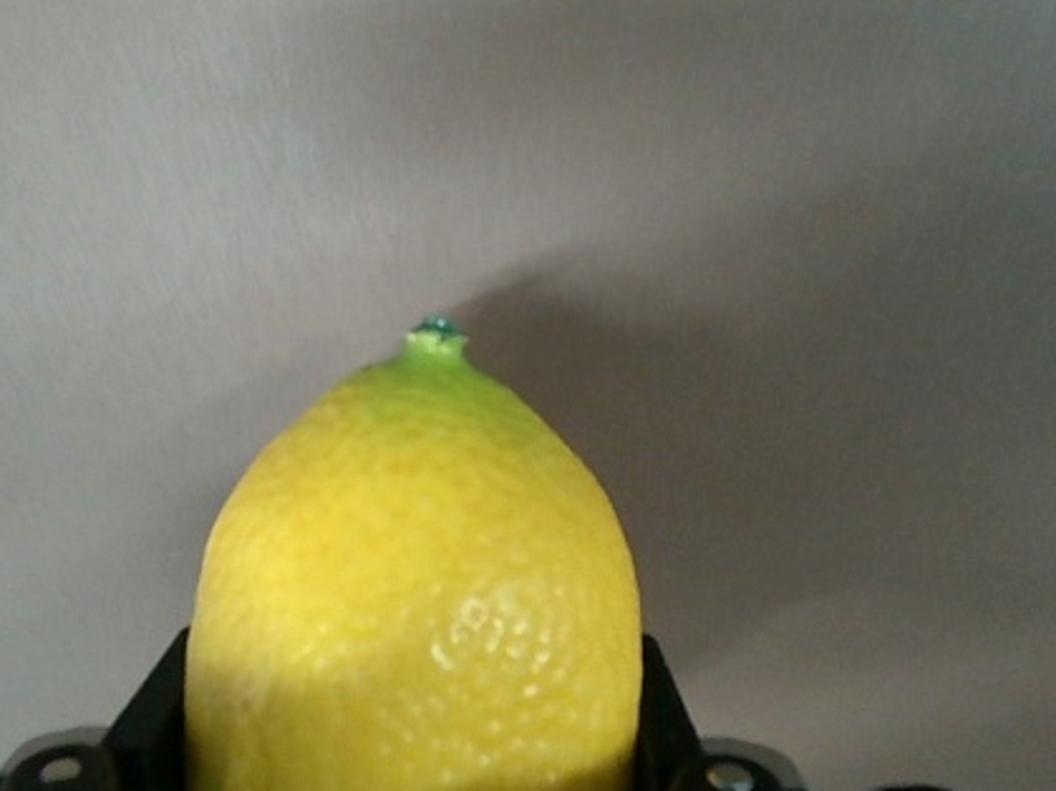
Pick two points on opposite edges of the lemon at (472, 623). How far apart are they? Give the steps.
Actual span ~ 6.1 cm
Endpoints: (195, 623), (638, 623)
Span in the image = 638 - 195 = 443 px
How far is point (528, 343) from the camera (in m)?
0.176
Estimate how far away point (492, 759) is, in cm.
11.7
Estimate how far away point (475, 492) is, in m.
0.129
